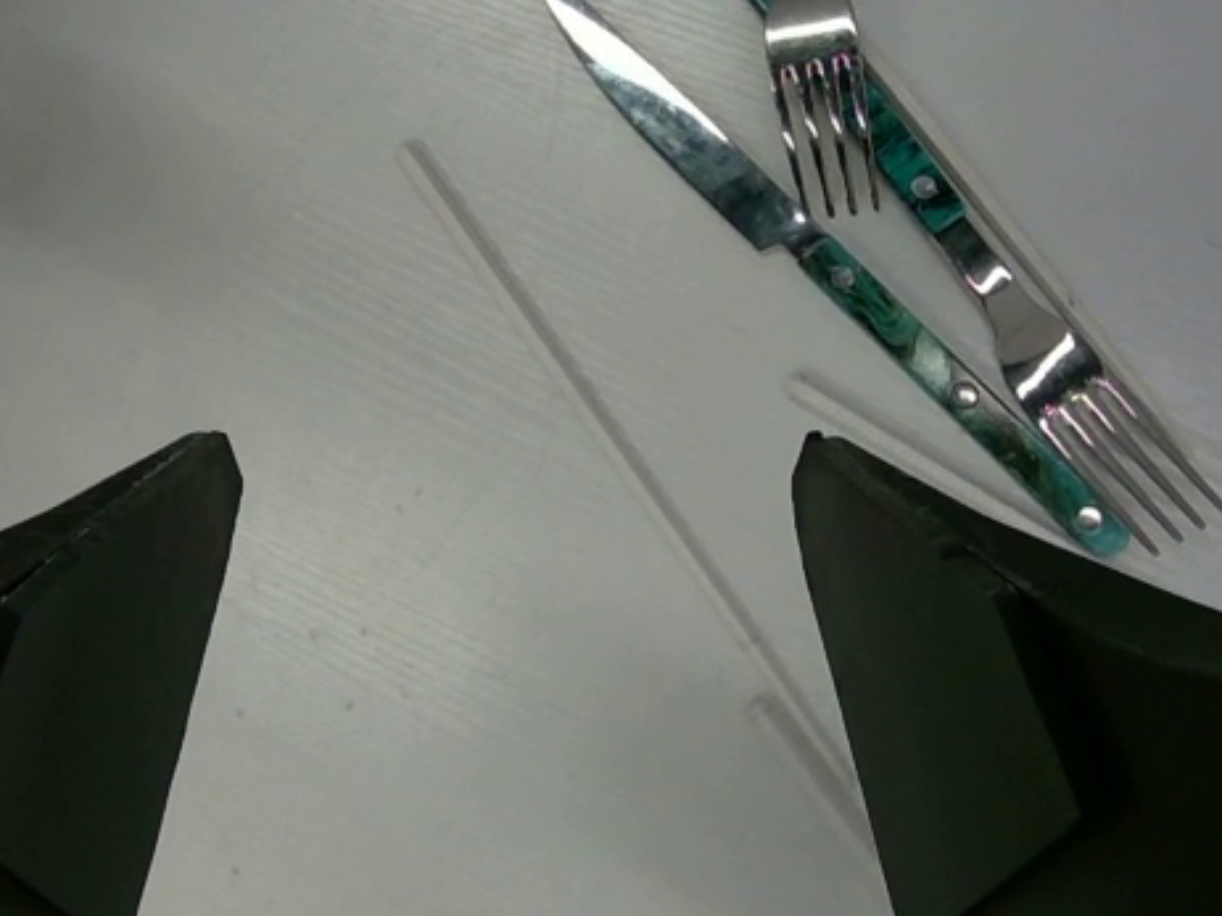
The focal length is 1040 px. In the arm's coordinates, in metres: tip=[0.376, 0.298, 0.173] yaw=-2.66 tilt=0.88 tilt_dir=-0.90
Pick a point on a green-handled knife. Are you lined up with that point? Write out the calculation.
Green-handled knife: at (679, 130)
Where the gripper would land, going straight down: (642, 384)
Offset right in the image ≈ 0.011 m
Offset up in the image ≈ 0.075 m
Image right, in the arm's axes = (cos(yaw), sin(yaw)) = (cos(-2.66), sin(-2.66)) = (-0.886, -0.463)
Image up, in the arm's axes = (-sin(yaw), cos(yaw)) = (0.463, -0.886)
Move = offset right * image right + offset up * image up = 0.011 * (-0.886, -0.463) + 0.075 * (0.463, -0.886) = (0.025, -0.072) m
New position = tip + move = (0.376, 0.298) + (0.025, -0.072) = (0.401, 0.226) m
Length of the move = sqrt(0.025^2 + (-0.072)^2) = 0.076 m
Lined up (within 0.02 m)? 0.076 >= 0.02, so no
